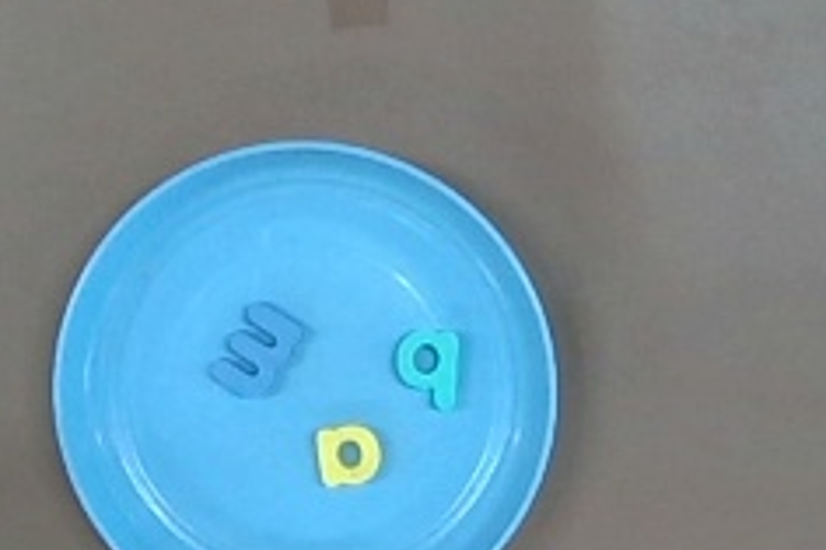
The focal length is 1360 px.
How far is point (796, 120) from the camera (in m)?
0.547
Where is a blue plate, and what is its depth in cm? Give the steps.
Location: (306, 376)
Edges: (54, 392), (554, 392)
Size in pixels = 554 - 54 = 500 px
Actual size ≈ 19.8 cm
Depth = focal length · actual size / size in pixels = 1360 · 19.8 / 500 = 53.9 cm
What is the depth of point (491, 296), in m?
0.544
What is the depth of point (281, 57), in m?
0.544
